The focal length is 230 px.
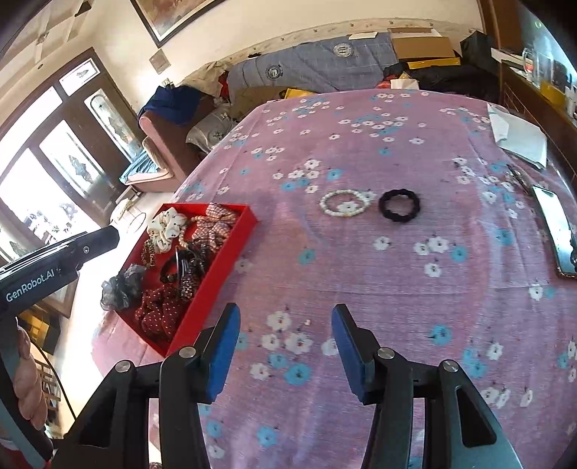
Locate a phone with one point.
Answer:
(558, 232)

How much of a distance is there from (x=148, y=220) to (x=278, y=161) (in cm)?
229.0

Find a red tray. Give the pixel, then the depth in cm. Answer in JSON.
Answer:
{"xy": [230, 249], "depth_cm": 29.9}

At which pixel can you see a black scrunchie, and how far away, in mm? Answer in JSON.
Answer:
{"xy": [399, 205], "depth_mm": 278}

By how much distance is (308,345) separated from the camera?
211mm

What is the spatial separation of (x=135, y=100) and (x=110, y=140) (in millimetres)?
733

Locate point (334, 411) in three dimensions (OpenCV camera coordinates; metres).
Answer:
(0.044, 0.161, 0.160)

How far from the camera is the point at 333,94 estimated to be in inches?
23.36

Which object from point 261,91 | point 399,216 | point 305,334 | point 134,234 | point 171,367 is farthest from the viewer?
point 134,234

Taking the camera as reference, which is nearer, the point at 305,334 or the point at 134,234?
the point at 305,334

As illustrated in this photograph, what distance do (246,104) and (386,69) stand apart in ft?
3.62

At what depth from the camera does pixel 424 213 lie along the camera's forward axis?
258 mm

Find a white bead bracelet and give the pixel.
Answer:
(344, 203)

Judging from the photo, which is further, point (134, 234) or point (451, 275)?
point (134, 234)

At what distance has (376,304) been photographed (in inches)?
8.43

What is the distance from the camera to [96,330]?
31.2cm

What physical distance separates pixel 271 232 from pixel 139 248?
0.28 metres

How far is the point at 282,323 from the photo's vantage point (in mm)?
235

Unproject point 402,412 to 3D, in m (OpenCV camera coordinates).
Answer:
(0.032, 0.048, 0.043)

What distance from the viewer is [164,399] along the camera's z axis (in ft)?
0.15

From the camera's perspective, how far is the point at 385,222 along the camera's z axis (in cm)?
27.1
